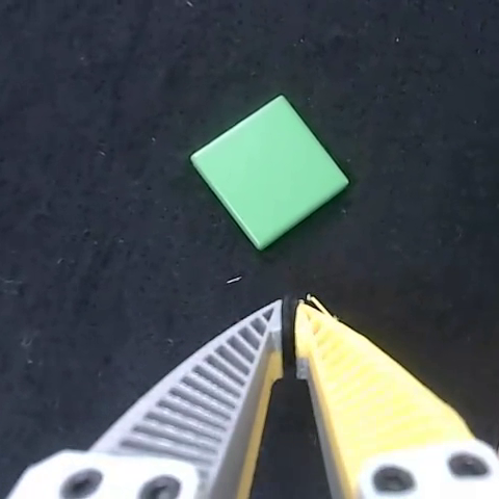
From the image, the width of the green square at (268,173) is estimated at 3.5 cm.
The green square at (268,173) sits 14.4 cm from the camera.
